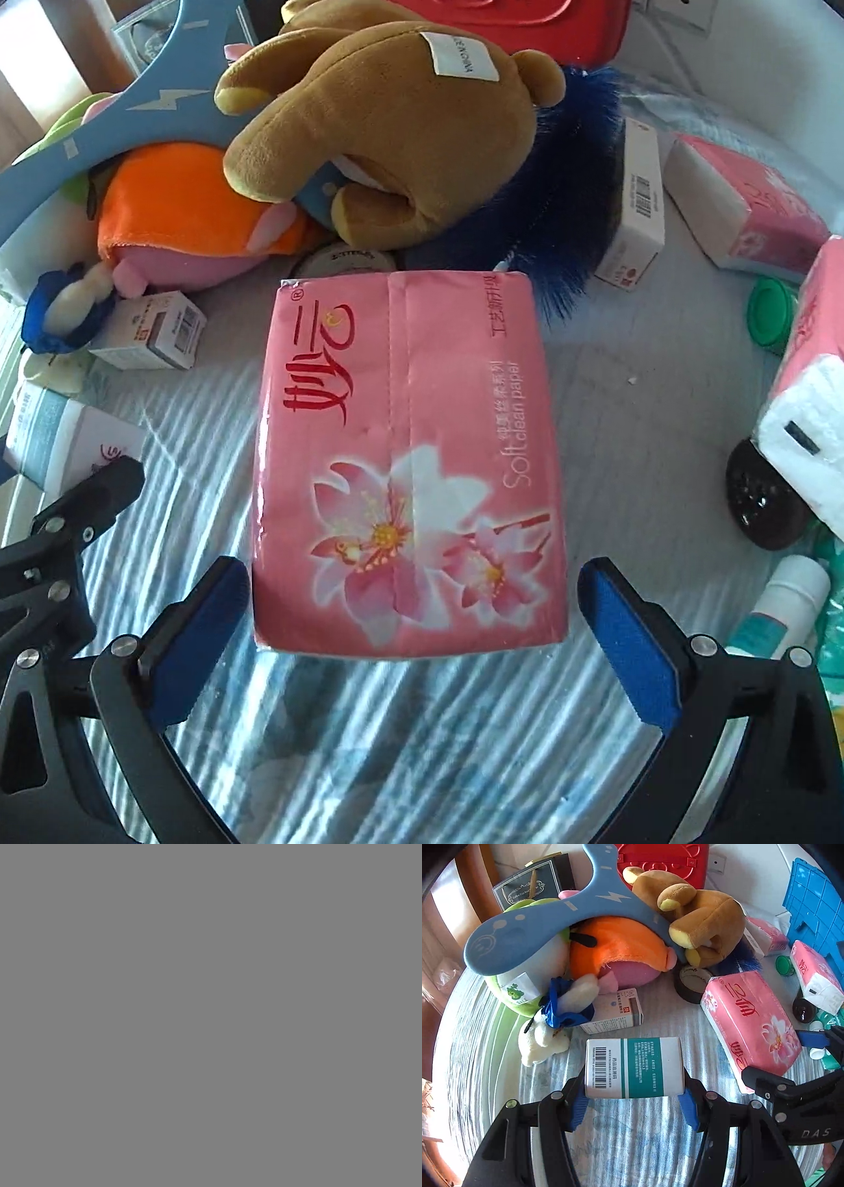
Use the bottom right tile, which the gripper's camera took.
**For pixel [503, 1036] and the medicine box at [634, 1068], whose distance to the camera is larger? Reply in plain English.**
Of the pair pixel [503, 1036] and the medicine box at [634, 1068], the one farther out is pixel [503, 1036].

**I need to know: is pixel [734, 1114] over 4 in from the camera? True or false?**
false

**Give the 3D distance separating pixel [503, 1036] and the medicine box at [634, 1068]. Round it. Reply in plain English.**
The distance separating pixel [503, 1036] and the medicine box at [634, 1068] is roughly 19 cm.

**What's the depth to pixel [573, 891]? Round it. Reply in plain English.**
The distance from the camera to pixel [573, 891] is 11 cm.

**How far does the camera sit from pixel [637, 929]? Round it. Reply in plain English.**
The distance between the lens and pixel [637, 929] is 13 cm.

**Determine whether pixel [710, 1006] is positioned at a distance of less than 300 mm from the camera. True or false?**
true

